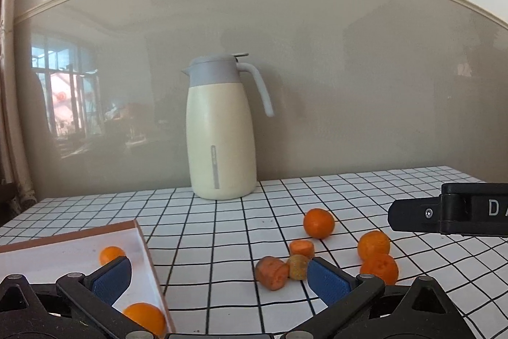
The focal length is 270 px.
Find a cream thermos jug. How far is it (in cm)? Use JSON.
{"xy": [221, 131], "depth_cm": 47.7}
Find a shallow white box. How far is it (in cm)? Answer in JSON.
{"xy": [19, 266], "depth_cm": 28.4}
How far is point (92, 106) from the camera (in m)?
0.600
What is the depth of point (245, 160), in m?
0.509
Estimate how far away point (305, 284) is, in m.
0.257
